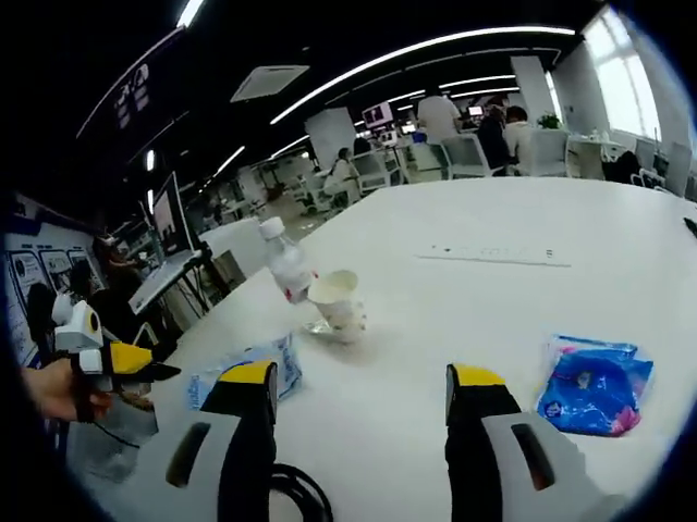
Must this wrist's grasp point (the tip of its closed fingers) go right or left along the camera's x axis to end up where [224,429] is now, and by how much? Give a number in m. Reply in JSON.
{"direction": "left", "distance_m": 0.053}

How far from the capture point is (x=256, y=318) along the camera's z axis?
42.6 centimetres

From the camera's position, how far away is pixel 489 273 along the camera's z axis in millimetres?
321

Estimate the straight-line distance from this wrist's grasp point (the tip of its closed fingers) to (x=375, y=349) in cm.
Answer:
15.6

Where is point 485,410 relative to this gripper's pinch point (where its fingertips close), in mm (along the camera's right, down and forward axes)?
(33, -4, -67)

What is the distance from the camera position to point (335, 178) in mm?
3340

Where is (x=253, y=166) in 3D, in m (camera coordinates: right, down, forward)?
(-2.522, -2.329, 4.689)

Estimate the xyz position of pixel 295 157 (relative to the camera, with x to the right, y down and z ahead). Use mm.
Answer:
(-1532, -2592, 4947)

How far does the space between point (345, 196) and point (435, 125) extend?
71.57 inches

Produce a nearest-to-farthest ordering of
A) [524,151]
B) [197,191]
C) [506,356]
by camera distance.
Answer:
[506,356]
[524,151]
[197,191]

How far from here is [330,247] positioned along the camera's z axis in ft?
2.027

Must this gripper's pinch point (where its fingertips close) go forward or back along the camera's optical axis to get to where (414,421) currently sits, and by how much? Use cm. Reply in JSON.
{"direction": "forward", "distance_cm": 4.9}

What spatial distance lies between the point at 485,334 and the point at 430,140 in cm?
253.6

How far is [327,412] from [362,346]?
0.100 metres

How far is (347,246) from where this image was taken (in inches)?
23.04

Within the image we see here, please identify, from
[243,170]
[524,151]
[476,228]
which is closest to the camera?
[476,228]

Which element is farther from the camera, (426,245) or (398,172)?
(398,172)

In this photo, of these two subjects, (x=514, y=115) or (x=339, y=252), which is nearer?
(x=339, y=252)

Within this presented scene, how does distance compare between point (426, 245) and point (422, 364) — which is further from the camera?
point (426, 245)

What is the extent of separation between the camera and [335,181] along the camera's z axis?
3342mm

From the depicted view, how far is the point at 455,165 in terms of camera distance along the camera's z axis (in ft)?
6.245

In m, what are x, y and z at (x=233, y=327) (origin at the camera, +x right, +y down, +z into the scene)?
(-0.263, 0.132, 0.417)

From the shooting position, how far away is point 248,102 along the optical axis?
3107 millimetres

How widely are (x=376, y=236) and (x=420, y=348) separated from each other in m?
0.377

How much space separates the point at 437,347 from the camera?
0.245 m

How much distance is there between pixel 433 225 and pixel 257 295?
46.0 cm

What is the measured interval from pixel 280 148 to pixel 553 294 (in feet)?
18.948
